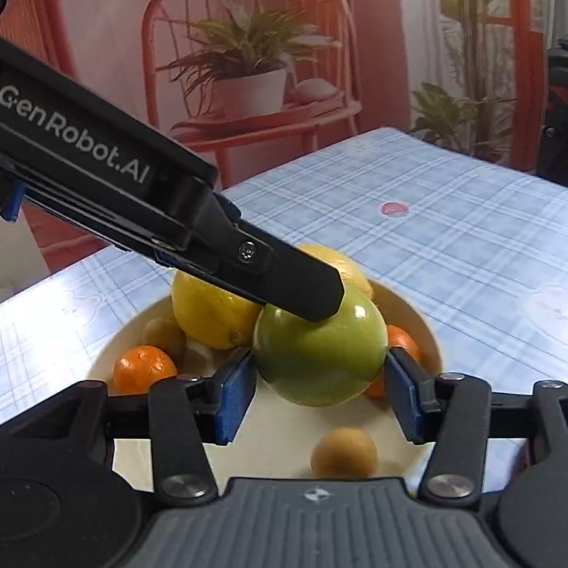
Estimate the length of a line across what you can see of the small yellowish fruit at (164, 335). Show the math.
True size ≈ 2.9 cm
Opposite edges: (144, 325), (187, 348)
Size in pixels = √((187 − 144)² + (348 − 325)²) = 49 px
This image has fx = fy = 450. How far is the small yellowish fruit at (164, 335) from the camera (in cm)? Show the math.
Distance = focal length × true size / size in pixels = 450 × 2.9 / 49 = 26.6 cm
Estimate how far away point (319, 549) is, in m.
0.045
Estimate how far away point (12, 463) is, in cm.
5.2
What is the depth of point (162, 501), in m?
0.052
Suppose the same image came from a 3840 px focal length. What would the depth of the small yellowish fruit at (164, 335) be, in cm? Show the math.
Distance = focal length × true size / size in pixels = 3840 × 2.9 / 49 = 227.3 cm
